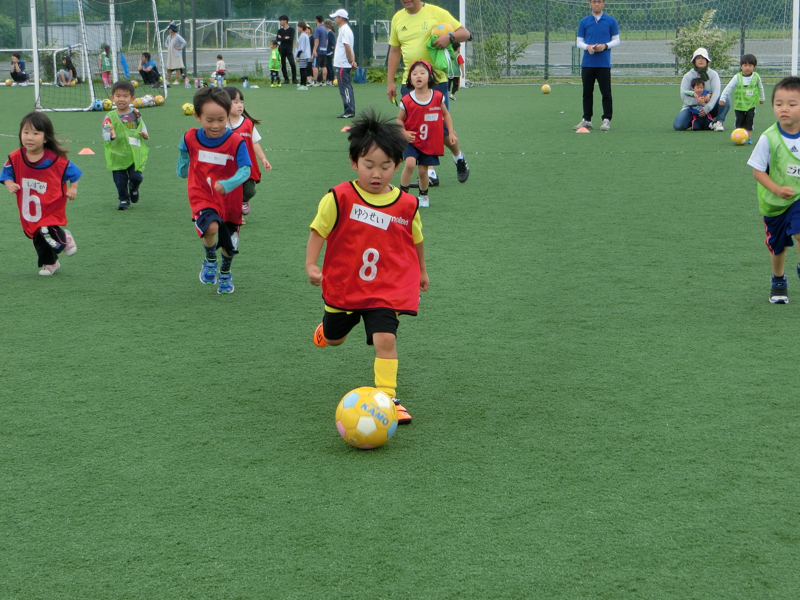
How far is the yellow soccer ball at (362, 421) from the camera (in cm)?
362.3
